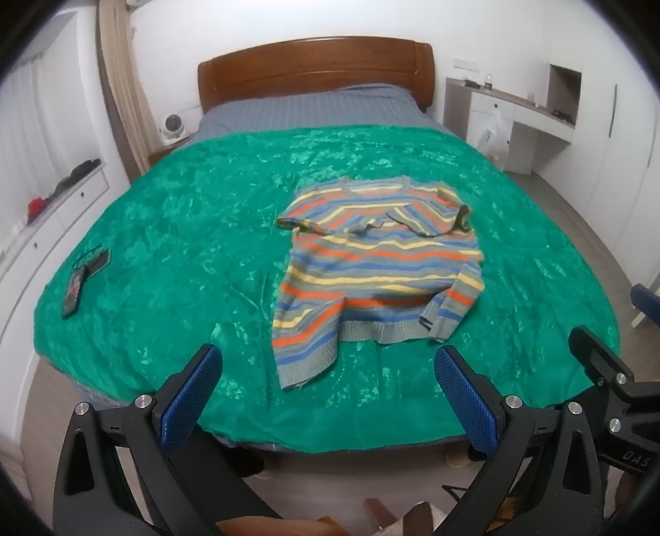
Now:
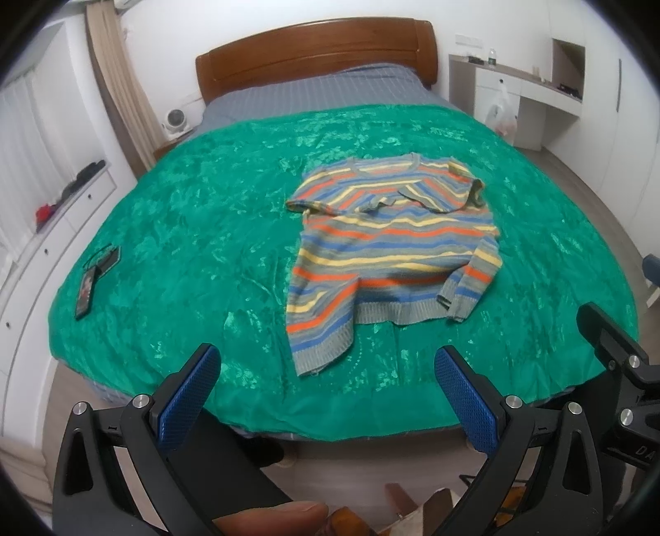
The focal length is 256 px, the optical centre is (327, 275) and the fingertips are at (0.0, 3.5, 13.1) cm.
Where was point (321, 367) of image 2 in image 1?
[304, 381]
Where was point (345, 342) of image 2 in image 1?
[329, 358]
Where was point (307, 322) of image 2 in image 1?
[293, 337]
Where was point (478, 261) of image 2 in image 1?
[461, 284]
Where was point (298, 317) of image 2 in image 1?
[284, 332]
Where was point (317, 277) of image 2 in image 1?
[303, 294]
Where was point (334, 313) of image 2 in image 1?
[319, 329]
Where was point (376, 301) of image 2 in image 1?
[360, 320]
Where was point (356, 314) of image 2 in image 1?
[340, 331]
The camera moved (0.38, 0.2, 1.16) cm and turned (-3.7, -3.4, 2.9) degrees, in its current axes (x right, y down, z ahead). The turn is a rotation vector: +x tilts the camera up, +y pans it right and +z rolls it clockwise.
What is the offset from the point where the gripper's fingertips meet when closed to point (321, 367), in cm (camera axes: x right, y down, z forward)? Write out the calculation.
Same point in image 1: (304, 381)
Lens distortion: small
With the camera's turn undone = (304, 381) rotated by (3.7, 3.4, -2.9) degrees = (324, 362)
Shift in y = 362 − 367 = -5 px, too small to triangulate
Depth by eye ≈ 29.6 cm
Right of the camera ≈ -0.8 cm
Down from the camera ≈ 11.2 cm
From the fingertips = (right, down, depth) − fingertips = (-0.8, 11.2, 29.6) − (0.0, 3.5, 13.1) = (-0.8, 7.7, 16.5) cm
Would the fingertips close on that exact spot? no
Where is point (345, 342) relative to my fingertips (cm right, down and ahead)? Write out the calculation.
Same point in image 1: (329, 358)
Lens distortion: small
With the camera's turn undone = (329, 358) rotated by (3.7, 3.4, -2.9) degrees = (348, 340)
Shift in x = 348 − 345 = 3 px, too small to triangulate
Depth by eye ≈ 30.1 cm
Right of the camera = (x − centre x) × depth / focal length = (345 − 327) × 30.1 / 256 = 2.1 cm
Down from the camera = (y − centre y) × depth / focal length = (342 − 275) × 30.1 / 256 = 7.9 cm
From the fingertips = (right, down, depth) − fingertips = (2.1, 7.9, 30.1) − (0.0, 3.5, 13.1) = (2.1, 4.4, 17.0) cm
Would the fingertips close on that exact spot? no
